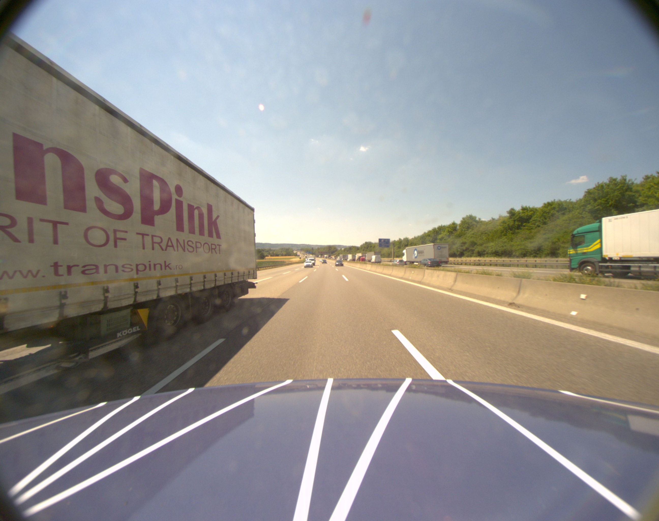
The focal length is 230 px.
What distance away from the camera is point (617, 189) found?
34.7m

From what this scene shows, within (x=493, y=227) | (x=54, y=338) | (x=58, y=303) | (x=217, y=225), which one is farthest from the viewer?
(x=493, y=227)

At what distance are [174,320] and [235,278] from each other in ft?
10.0

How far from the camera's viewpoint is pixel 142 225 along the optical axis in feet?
13.6

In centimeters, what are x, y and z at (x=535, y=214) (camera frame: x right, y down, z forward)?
(4437, -1053, 5011)

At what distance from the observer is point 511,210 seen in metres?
50.5

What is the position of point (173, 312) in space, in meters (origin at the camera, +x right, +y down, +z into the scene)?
(-3.39, 1.07, 5.00)

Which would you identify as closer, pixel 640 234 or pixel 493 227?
pixel 640 234

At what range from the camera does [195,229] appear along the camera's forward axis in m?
5.74

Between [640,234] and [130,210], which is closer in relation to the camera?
[130,210]

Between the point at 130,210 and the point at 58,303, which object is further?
the point at 130,210

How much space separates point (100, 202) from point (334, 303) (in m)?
7.12

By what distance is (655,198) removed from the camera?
98.4 feet

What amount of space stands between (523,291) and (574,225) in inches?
1830

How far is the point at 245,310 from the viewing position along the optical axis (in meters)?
8.34

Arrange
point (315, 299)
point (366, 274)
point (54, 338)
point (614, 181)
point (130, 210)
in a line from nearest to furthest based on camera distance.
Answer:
point (54, 338) → point (130, 210) → point (315, 299) → point (366, 274) → point (614, 181)

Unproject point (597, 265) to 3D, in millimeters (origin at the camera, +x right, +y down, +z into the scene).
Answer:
(18293, 137, 15864)

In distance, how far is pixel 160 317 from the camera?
4.50 m

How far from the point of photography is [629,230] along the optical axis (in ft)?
45.5

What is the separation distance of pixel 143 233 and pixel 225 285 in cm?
339

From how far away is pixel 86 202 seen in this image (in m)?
3.19

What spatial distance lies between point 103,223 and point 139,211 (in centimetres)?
75

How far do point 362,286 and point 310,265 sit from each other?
126 feet
